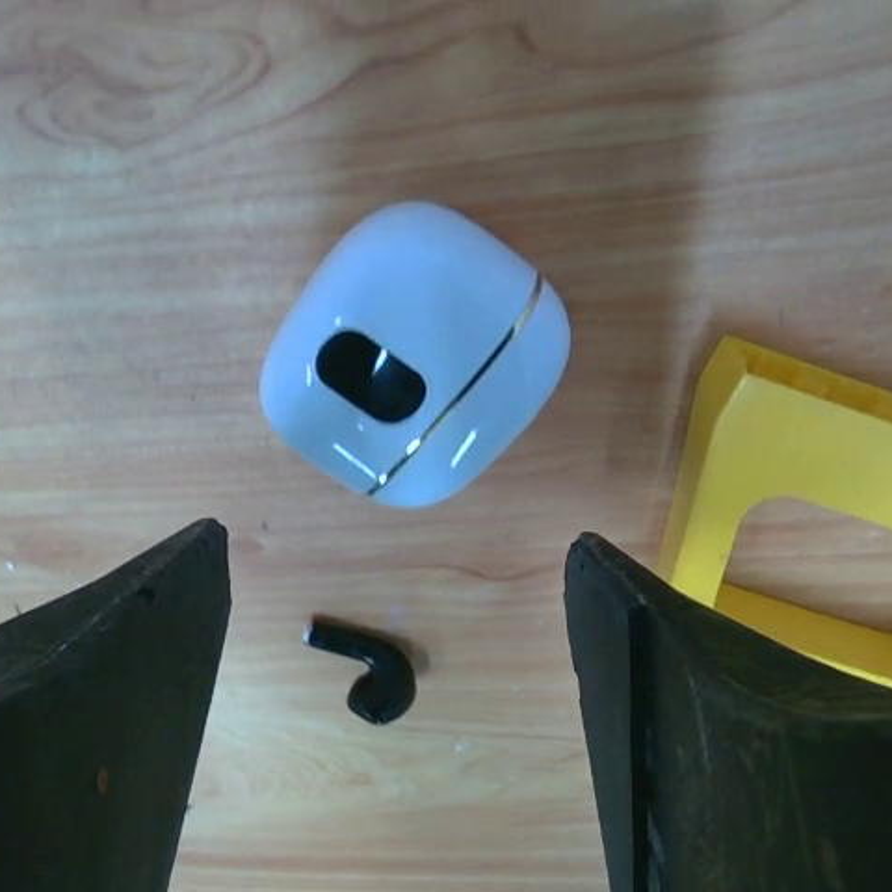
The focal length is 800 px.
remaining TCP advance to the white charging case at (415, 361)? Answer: Roughly 1.1 cm.
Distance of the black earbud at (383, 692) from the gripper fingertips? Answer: Roughly 6.3 cm.
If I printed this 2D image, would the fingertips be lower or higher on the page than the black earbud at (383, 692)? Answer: Higher.
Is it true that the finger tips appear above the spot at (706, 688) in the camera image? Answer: Yes.
